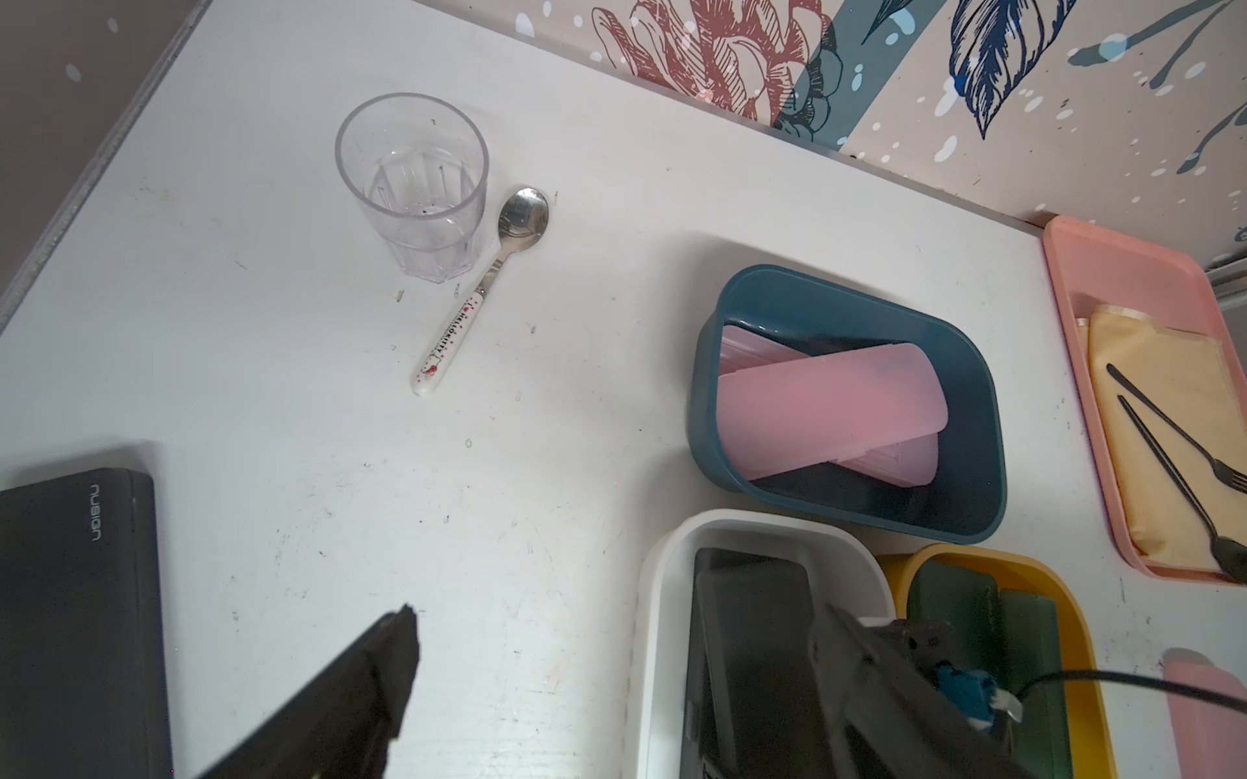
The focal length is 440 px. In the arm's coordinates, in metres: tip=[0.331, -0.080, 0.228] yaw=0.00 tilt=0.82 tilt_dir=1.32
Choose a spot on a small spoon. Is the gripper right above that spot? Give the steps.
Small spoon: pixel (486, 283)
Spot straight below the gripper: (532, 565)
Gap right in the image ≈ -0.047 m
Gap up in the image ≈ 0.190 m
Image right, in the arm's axes = (cos(yaw), sin(yaw)) = (cos(0.00), sin(0.00)) = (1.000, 0.000)
Image up, in the arm's axes = (-sin(yaw), cos(yaw)) = (0.000, 1.000)
Move = gap right × image right + gap up × image up = -0.047 × (1.000, 0.000) + 0.190 × (0.000, 1.000) = (-0.047, 0.190) m
New position = tip + move = (0.331, -0.080) + (-0.047, 0.190) = (0.284, 0.110) m
Length of the move = √((-0.047)² + 0.190²) = 0.196 m
Lined up (within 0.02 m)? 0.196 ≥ 0.02, so no
